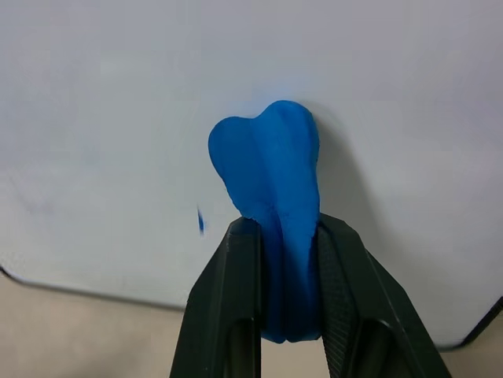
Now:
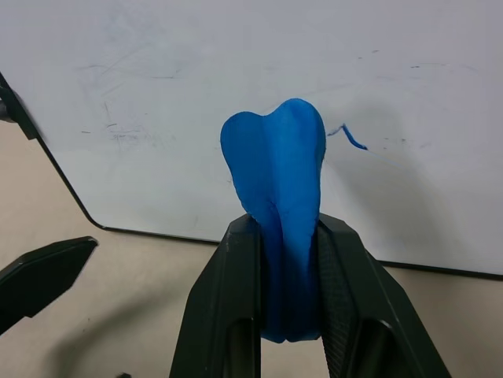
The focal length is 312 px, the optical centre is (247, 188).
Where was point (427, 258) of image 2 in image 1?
hidden
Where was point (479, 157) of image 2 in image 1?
hidden
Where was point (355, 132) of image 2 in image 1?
hidden
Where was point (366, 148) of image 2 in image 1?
hidden
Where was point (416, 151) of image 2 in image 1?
hidden
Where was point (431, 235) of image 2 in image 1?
hidden
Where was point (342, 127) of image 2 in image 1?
hidden
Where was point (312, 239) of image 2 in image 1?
on the gripper
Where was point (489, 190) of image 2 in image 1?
hidden
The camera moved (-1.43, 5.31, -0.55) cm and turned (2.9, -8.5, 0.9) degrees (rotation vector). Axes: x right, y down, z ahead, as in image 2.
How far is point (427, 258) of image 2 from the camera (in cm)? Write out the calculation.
Match in image 1: hidden, so can't triangulate
Depth by eye ≈ 16.0 cm
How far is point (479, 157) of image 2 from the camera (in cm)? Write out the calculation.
Match in image 1: hidden, so can't triangulate
Depth by eye ≈ 11.9 cm
